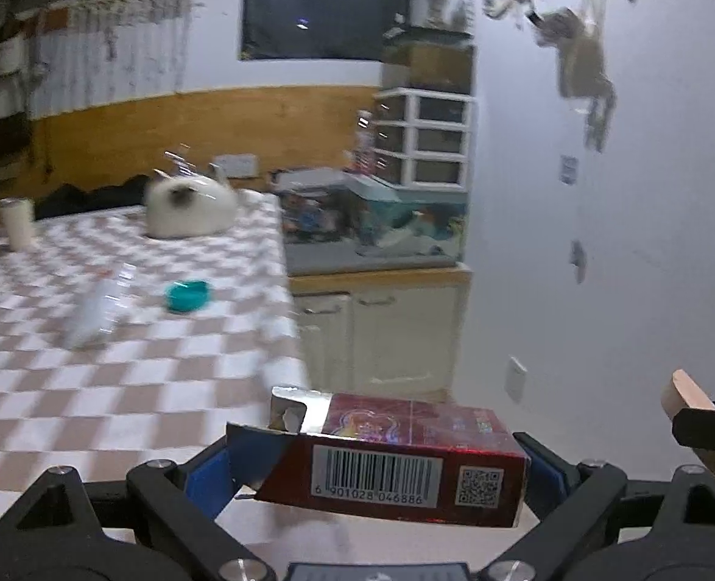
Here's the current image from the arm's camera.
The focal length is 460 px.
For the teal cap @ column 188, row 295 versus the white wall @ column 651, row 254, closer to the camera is the teal cap.
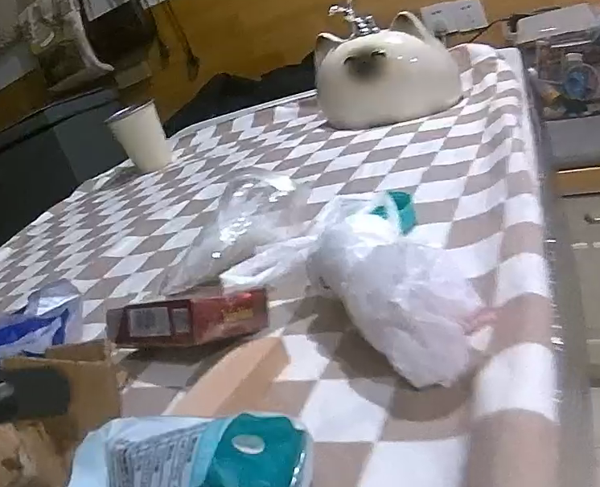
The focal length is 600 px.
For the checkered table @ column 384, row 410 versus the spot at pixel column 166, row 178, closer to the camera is the checkered table @ column 384, row 410.
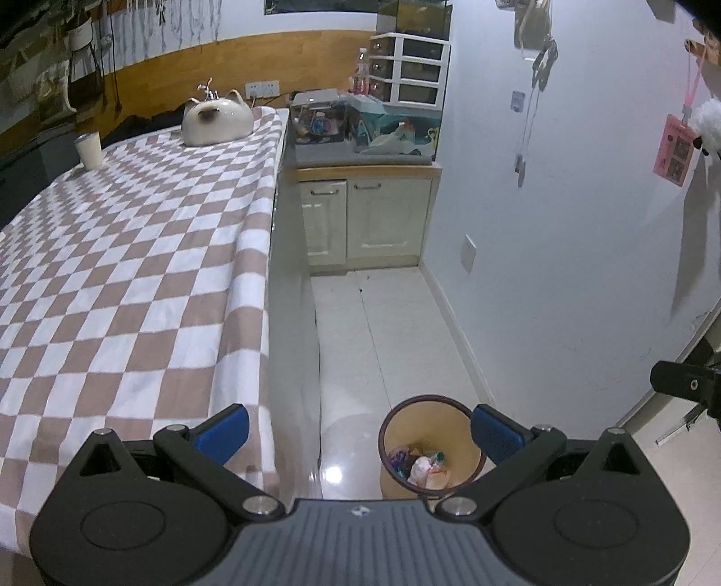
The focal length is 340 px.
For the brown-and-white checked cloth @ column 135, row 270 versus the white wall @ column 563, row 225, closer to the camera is the brown-and-white checked cloth.
